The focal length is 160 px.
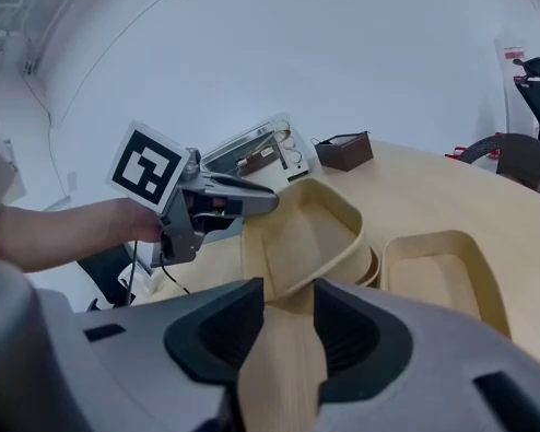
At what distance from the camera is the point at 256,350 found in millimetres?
193

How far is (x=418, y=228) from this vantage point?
21.1cm

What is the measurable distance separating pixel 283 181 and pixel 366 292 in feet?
0.836

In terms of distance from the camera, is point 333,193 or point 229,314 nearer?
point 229,314

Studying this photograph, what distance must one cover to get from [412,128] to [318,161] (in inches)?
27.51

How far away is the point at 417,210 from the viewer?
23.7cm

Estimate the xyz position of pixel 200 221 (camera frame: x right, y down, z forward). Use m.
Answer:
(-0.089, 0.008, 0.207)

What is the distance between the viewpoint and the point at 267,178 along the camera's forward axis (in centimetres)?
28.9

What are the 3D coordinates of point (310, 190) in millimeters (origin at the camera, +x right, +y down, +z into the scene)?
(59, -36, 232)

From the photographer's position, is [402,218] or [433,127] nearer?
[402,218]

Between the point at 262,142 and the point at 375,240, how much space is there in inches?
20.71

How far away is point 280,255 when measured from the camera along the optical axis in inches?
8.25

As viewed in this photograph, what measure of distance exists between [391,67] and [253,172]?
1.071m

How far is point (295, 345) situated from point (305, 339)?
1.4cm

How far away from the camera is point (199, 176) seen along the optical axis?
183 millimetres

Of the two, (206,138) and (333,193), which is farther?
(206,138)

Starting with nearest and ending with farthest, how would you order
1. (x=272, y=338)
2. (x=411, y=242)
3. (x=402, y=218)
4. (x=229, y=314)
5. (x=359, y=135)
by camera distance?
1. (x=229, y=314)
2. (x=411, y=242)
3. (x=272, y=338)
4. (x=402, y=218)
5. (x=359, y=135)

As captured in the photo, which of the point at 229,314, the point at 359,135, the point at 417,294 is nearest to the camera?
the point at 229,314

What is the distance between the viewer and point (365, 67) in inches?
23.28

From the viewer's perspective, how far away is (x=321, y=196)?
0.708ft

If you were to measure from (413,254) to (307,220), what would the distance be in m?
0.154

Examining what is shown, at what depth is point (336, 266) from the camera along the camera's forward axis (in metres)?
0.125

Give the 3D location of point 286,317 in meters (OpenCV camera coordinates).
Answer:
(0.021, 0.144, 0.216)
